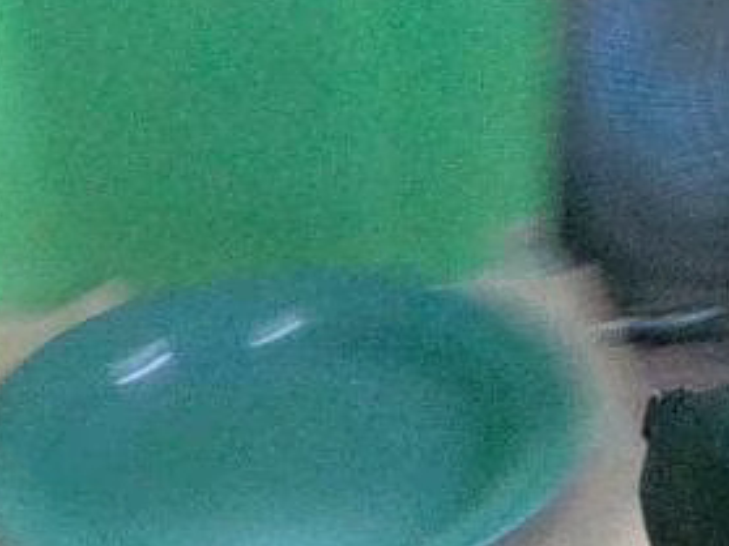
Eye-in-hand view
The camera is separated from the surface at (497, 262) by 55.5 centimeters.
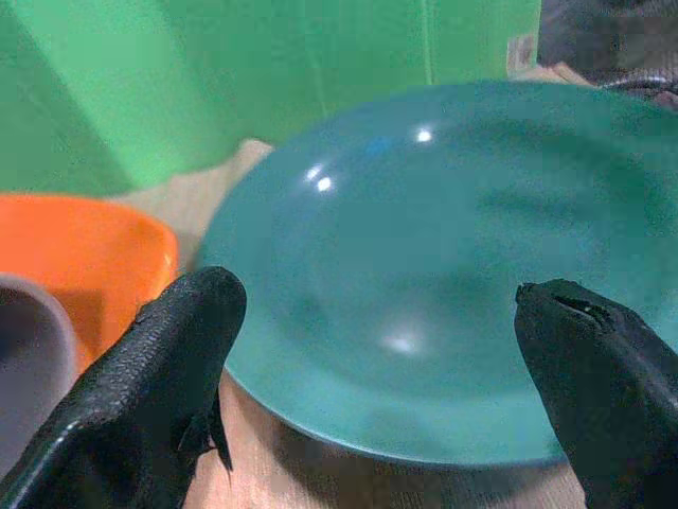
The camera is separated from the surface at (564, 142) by 22.2 centimeters.
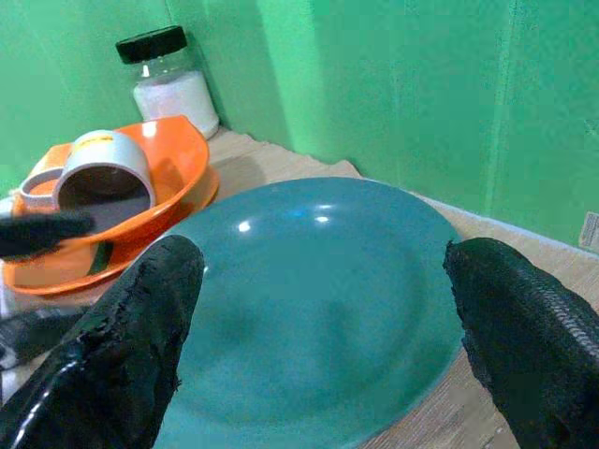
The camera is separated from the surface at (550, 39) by 19.4 centimeters.
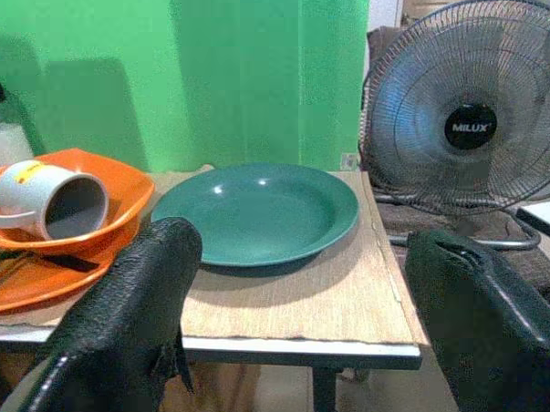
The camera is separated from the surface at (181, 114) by 54.3 centimeters.
